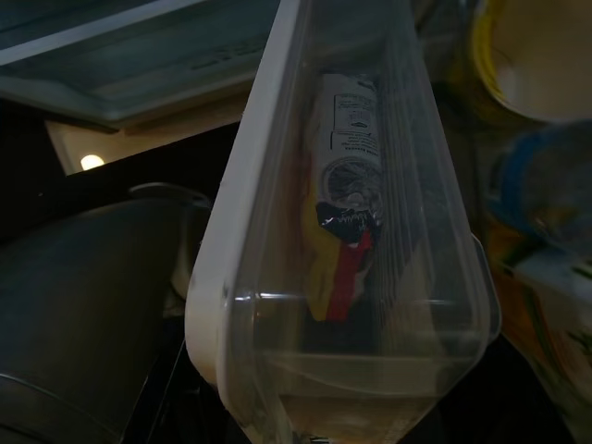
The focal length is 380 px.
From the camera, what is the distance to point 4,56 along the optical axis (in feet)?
0.985

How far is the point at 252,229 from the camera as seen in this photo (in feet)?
0.255

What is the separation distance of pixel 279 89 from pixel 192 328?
78 millimetres

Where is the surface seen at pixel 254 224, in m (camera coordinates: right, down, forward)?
(-0.009, 0.002, 0.079)

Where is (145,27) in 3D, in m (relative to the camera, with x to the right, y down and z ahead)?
(-0.128, -0.161, 0.316)

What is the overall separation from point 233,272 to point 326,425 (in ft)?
0.187

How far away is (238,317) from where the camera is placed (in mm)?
65

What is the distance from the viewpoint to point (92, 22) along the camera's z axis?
304 mm

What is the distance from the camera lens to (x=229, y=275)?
6.7cm

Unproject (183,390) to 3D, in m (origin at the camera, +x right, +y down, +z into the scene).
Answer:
(-0.022, 0.034, 0.071)

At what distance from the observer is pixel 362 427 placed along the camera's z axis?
0.319 ft

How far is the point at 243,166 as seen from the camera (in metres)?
0.091

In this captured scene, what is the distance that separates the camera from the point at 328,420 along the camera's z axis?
9.1 cm

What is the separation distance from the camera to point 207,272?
0.218ft

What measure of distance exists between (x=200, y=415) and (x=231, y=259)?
0.035 m
